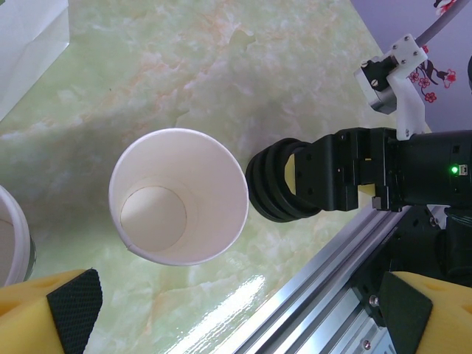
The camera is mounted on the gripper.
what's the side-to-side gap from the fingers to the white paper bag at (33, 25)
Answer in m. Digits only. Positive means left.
0.157
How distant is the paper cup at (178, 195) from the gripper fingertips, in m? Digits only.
0.199
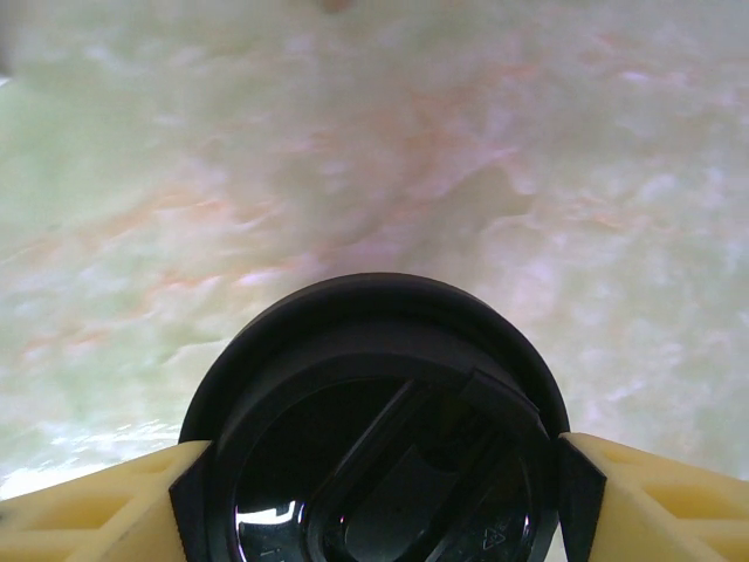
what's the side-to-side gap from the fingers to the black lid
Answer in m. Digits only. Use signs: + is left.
0.001
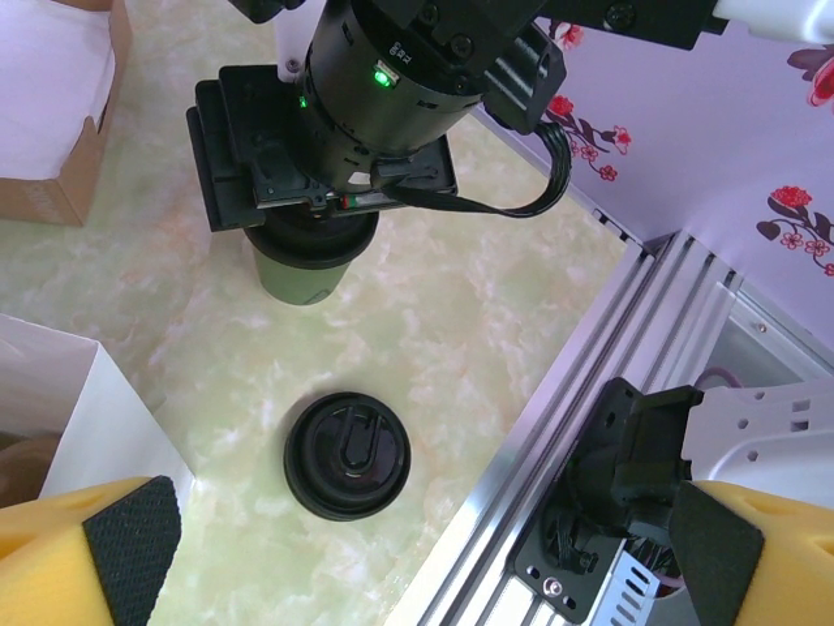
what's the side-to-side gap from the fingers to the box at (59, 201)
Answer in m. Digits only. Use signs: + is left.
0.257
